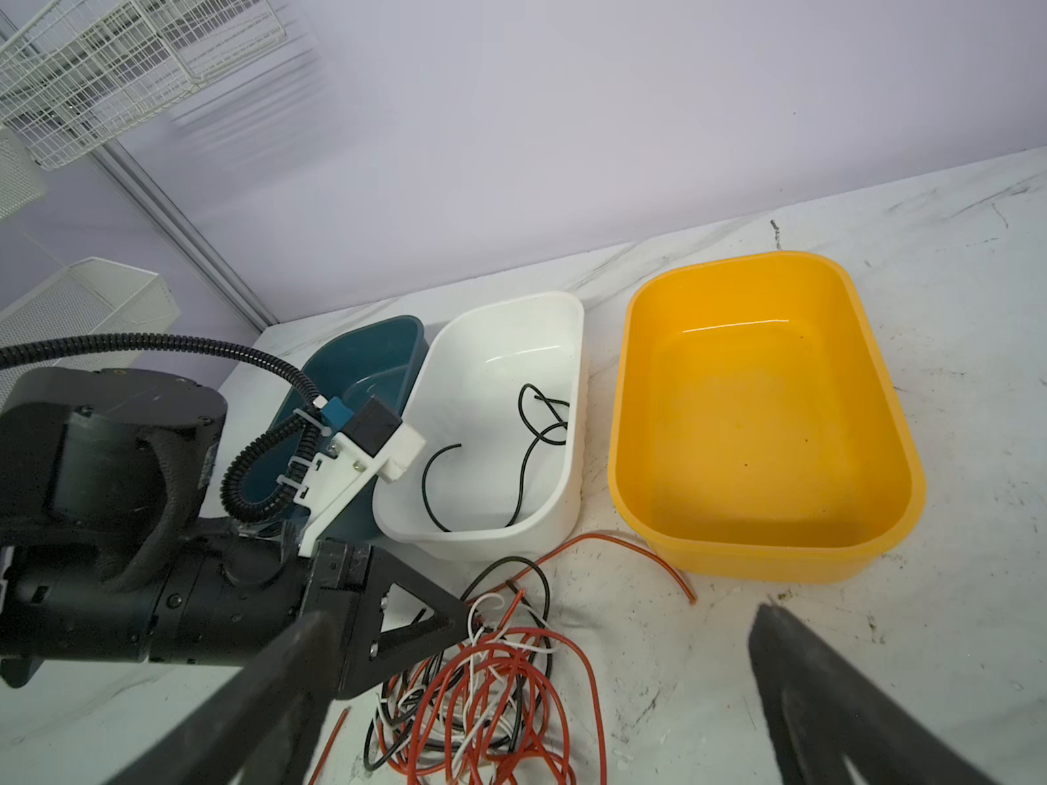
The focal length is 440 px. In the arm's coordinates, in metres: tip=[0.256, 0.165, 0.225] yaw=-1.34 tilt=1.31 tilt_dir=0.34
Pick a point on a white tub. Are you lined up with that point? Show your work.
White tub: pixel (513, 341)
Going straight down, the gripper lands at: (684, 777)
Error right in the picture ≈ -0.094 m
Error up in the picture ≈ 0.343 m
Picture right, in the arm's axes = (cos(yaw), sin(yaw)) = (cos(-1.34), sin(-1.34)) = (0.229, -0.973)
Picture up, in the arm's axes = (-sin(yaw), cos(yaw)) = (0.973, 0.229)
Move = error right × picture right + error up × picture up = -0.094 × (0.229, -0.973) + 0.343 × (0.973, 0.229) = (0.312, 0.170) m
Target = tip + move = (0.256, 0.165) + (0.312, 0.170) = (0.568, 0.335) m
Distance to move = √(0.312² + 0.170²) = 0.355 m
Lined up (within 0.02 m)? 0.355 ≥ 0.02, so no
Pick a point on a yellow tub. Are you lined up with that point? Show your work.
Yellow tub: pixel (765, 472)
Going straight down, the gripper lands at: (684, 777)
Error right in the picture ≈ 0.095 m
Error up in the picture ≈ 0.150 m
Picture right, in the arm's axes = (cos(yaw), sin(yaw)) = (cos(-1.34), sin(-1.34)) = (0.229, -0.973)
Picture up, in the arm's axes = (-sin(yaw), cos(yaw)) = (0.973, 0.229)
Move = error right × picture right + error up × picture up = 0.095 × (0.229, -0.973) + 0.150 × (0.973, 0.229) = (0.168, -0.058) m
Target = tip + move = (0.256, 0.165) + (0.168, -0.058) = (0.424, 0.107) m
Distance to move = √(0.168² + (-0.058)²) = 0.178 m
Lined up (within 0.02 m)? 0.178 ≥ 0.02, so no
